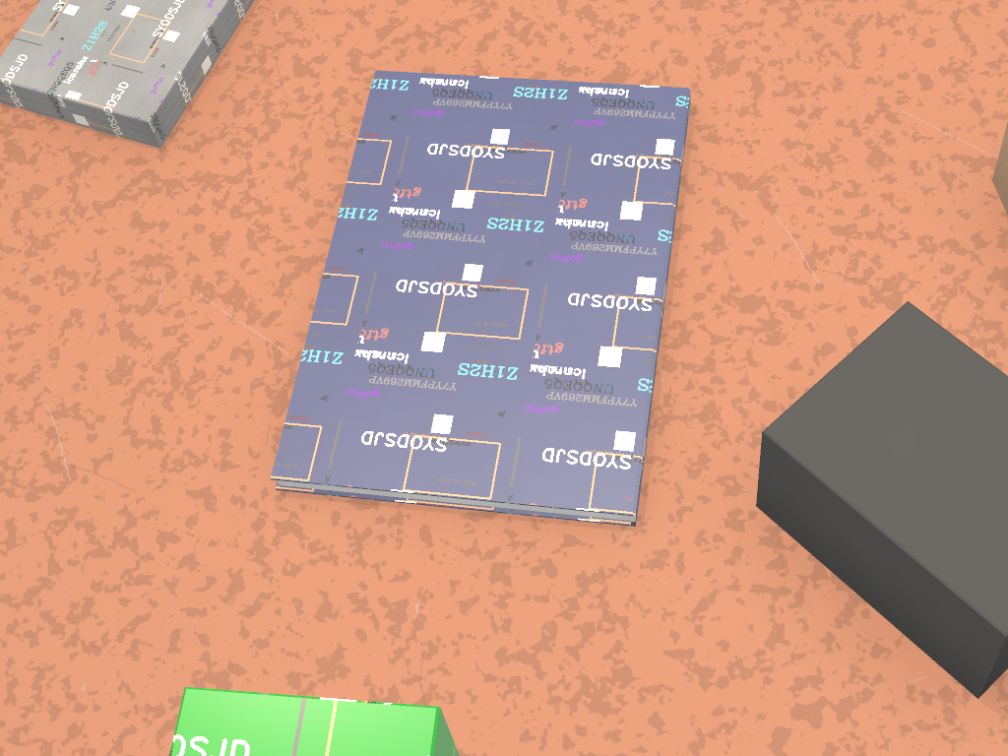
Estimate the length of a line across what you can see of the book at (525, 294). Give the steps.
Actual size ~ 15.7 cm
Opposite edges: (324, 268), (663, 312)
Size in the image = sqrt((663 - 324)**2 + (312 - 268)**2) = 342 px
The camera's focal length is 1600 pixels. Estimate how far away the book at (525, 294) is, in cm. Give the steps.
Depth = focal length * actual size / size in the image = 1600 * 15.7 / 342 = 73.5 cm
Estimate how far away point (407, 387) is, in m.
0.703
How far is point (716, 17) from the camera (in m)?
0.809
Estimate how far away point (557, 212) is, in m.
0.743
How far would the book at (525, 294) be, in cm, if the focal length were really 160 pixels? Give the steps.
Depth = focal length * actual size / size in the image = 160 * 15.7 / 342 = 7.3 cm
